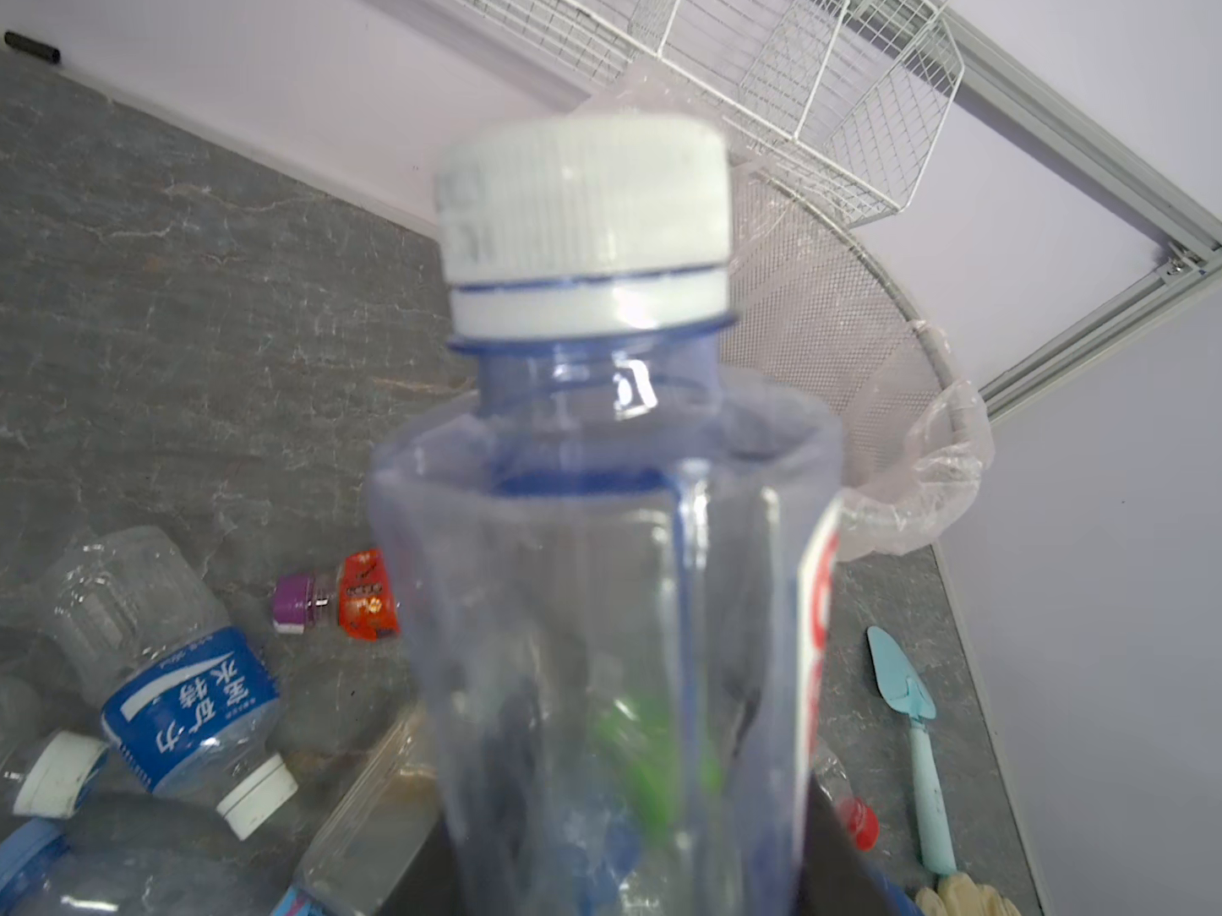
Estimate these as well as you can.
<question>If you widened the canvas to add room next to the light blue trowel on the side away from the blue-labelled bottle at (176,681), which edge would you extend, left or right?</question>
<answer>right</answer>
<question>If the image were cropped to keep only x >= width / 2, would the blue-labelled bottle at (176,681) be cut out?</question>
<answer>yes</answer>
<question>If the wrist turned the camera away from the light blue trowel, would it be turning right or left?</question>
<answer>left</answer>
